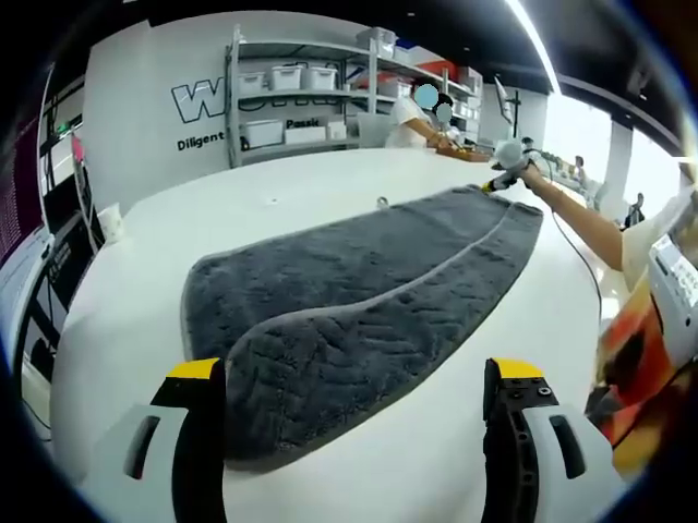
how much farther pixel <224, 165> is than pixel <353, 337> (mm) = 1936
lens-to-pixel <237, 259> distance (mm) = 260
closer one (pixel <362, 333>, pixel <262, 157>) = pixel <362, 333>
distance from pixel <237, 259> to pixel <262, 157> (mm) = 2313
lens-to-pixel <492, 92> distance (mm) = 3633
